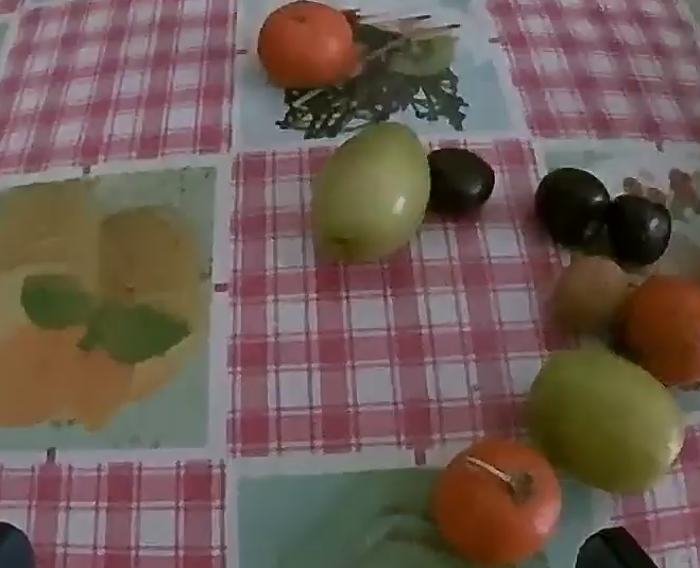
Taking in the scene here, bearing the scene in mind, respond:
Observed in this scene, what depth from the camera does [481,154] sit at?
25.9 cm

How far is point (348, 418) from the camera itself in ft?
0.68

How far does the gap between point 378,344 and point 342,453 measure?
0.04 m

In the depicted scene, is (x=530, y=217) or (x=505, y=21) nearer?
(x=530, y=217)

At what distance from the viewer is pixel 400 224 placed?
21.2 centimetres

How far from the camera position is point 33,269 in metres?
0.23

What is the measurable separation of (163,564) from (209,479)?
3.1cm

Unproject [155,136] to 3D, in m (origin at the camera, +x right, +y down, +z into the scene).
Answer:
(-0.081, -0.064, 0.263)

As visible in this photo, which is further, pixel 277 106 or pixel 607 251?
pixel 277 106

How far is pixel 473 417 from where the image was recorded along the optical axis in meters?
0.21

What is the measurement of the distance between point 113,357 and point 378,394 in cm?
9.3

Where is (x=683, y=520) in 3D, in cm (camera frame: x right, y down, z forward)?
(11.4, 7.7, 18.9)

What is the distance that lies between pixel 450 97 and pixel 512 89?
29mm

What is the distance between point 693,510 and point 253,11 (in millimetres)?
289

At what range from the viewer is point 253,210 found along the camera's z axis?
245mm

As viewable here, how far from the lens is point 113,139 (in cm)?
26.3

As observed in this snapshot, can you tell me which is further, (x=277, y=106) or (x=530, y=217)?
(x=277, y=106)

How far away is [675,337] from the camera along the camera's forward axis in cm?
19.0

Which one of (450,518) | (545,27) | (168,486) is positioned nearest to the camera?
(450,518)

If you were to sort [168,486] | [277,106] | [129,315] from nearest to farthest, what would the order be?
1. [168,486]
2. [129,315]
3. [277,106]

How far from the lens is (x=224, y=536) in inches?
7.35

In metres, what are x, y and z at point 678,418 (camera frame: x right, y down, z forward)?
(0.100, 0.038, 0.176)

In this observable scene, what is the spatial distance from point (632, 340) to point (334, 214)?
107 mm
